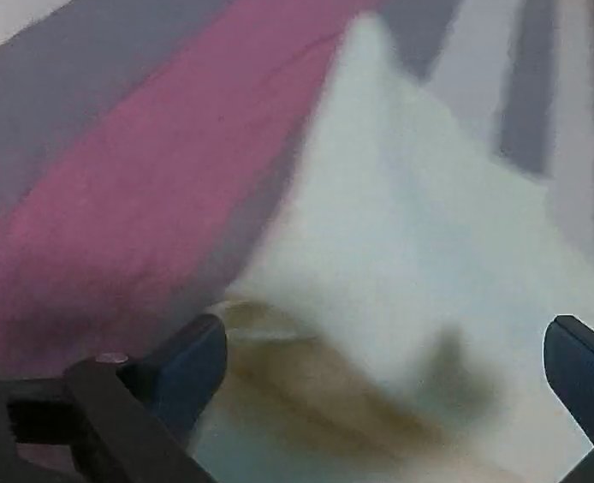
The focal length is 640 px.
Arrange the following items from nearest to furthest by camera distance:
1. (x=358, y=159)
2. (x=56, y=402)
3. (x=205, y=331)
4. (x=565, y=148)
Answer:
(x=56, y=402)
(x=205, y=331)
(x=358, y=159)
(x=565, y=148)

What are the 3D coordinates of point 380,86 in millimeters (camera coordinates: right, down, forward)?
(38, -71, 288)

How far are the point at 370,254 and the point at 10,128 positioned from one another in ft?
0.435

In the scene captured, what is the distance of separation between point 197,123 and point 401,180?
0.298 feet

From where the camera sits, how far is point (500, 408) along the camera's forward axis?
9.24 inches

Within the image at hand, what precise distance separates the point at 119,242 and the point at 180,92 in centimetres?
7.1

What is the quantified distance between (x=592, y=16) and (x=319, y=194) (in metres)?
0.606

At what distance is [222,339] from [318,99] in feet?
0.515

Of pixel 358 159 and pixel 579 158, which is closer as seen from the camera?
pixel 358 159

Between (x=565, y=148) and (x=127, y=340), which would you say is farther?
(x=565, y=148)

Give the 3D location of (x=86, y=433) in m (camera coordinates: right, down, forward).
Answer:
(-0.031, 0.028, 0.086)

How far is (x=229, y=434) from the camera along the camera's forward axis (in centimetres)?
17.1

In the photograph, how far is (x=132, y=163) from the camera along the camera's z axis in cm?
20.2

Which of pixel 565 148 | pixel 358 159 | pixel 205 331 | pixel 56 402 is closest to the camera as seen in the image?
pixel 56 402

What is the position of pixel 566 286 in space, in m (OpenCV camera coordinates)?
(0.138, 0.026, 0.310)

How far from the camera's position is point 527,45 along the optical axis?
1.552ft

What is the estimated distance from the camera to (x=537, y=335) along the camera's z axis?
27.3 cm

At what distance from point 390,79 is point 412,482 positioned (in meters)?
0.187

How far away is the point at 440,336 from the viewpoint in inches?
9.22

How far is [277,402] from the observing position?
184 millimetres

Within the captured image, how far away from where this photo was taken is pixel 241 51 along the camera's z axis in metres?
0.261

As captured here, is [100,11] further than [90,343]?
Yes

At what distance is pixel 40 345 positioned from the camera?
15.7cm
